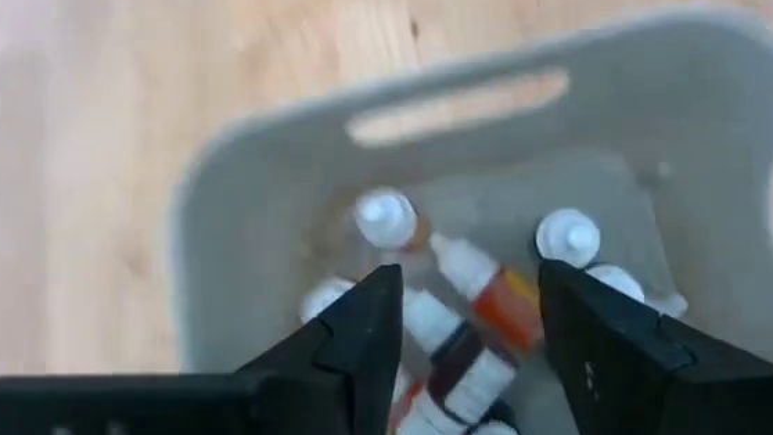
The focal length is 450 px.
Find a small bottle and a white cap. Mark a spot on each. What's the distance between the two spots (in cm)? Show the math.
Small bottle: at (500, 294), depth ≈ 14.7 cm
White cap: at (467, 265), depth ≈ 14.8 cm
Difference across the image ≈ 1.4 cm
Depth difference = 14.8 - 14.7 = 0.1 cm
Total distance = √(difference across the image² + depth difference²) = √(1.4² + 0.1²) = 1.4 cm
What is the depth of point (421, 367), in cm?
14.3
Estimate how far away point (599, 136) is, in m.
0.159
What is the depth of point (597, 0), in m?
0.175
